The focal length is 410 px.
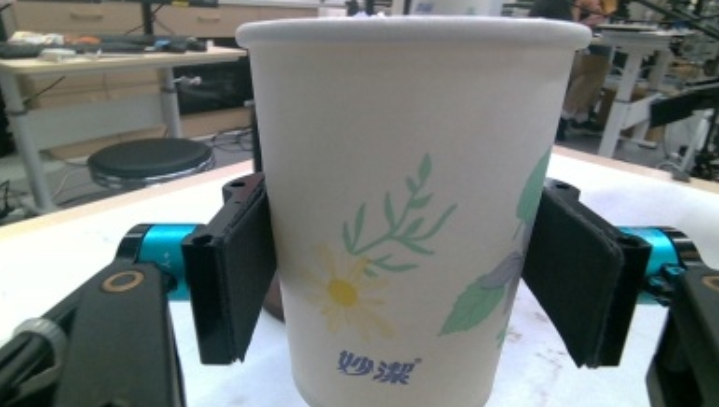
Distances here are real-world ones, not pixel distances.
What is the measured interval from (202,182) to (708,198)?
58.7cm

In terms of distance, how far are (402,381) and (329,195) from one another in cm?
4.1

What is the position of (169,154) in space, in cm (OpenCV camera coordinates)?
(-52.3, -13.6, 110.0)

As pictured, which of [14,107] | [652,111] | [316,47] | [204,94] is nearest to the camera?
[316,47]

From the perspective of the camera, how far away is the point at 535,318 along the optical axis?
0.858 ft

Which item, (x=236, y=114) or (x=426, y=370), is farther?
(x=236, y=114)

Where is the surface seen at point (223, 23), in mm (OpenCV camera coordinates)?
(-835, -1103, 2436)

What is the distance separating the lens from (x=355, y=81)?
6.0cm

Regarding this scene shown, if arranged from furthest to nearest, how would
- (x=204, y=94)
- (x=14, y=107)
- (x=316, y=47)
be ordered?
(x=204, y=94) > (x=14, y=107) > (x=316, y=47)

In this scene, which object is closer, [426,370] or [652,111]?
[426,370]

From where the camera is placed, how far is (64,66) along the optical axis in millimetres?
1056

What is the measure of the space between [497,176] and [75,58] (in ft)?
4.614

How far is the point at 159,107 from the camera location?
1761mm

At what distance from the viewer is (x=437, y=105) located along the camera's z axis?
6.0 centimetres

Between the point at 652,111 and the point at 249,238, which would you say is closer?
the point at 249,238

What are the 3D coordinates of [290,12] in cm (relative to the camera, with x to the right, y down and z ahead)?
(-47.5, -131.4, 273.7)

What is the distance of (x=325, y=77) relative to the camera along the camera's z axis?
0.202ft

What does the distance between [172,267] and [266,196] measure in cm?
2.3

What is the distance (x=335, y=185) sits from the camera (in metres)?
0.069

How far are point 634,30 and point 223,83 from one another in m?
2.197

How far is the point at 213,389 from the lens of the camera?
19.8 centimetres

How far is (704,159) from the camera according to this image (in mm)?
1526

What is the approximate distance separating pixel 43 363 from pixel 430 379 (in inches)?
2.62
